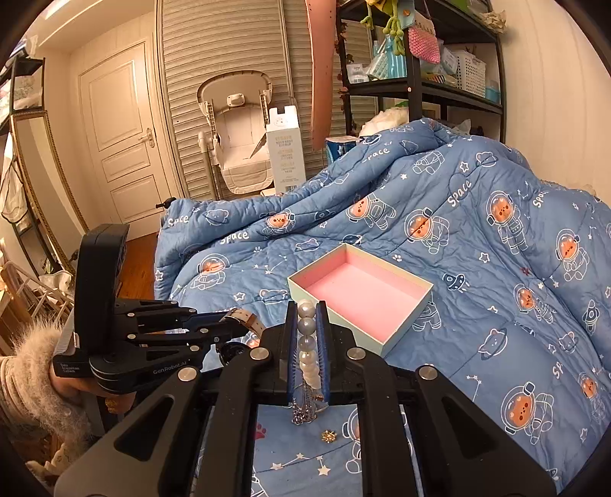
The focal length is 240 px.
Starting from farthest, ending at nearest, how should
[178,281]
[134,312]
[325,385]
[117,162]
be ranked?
[117,162] → [178,281] → [134,312] → [325,385]

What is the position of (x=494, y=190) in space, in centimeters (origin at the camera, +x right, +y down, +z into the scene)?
(39.6, -11.7, 36.0)

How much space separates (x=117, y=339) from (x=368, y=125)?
38.22 inches

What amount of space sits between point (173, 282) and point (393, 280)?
516 millimetres

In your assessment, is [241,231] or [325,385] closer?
[325,385]

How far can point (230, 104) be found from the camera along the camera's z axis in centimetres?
122.2

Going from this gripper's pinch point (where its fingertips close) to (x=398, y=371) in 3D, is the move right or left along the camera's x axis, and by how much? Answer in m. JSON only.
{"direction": "right", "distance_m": 0.032}

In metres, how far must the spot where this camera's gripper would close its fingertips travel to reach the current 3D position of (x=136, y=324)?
0.146

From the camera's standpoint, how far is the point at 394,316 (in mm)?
358

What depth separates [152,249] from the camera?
1.845 m

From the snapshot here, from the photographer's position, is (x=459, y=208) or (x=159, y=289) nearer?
(x=459, y=208)

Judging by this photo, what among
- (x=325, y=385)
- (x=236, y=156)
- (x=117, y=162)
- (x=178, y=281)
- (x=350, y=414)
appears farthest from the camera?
(x=117, y=162)

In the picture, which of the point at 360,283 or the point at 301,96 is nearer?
the point at 360,283

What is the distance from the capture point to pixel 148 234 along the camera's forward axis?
6.871ft

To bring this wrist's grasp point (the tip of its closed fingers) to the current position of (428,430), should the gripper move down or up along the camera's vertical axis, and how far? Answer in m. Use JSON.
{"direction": "down", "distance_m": 0.016}

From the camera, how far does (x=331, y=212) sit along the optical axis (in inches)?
22.46

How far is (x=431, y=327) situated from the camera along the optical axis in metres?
0.322

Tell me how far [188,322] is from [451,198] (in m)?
0.504

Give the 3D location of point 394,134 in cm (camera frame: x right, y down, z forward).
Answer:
(24.9, -31.1, 56.5)

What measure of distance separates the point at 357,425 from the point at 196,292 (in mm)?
374

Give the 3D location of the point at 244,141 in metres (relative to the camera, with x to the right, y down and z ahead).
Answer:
(-0.402, -0.705, 1.434)

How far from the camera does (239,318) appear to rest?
0.196 m

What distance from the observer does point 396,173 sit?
0.527m

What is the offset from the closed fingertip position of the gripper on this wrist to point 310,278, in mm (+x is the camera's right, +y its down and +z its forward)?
(9, 22, 306)

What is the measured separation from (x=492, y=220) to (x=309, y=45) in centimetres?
172.4

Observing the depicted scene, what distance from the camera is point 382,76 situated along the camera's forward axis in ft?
2.498

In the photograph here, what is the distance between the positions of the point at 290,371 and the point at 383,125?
3.003 feet
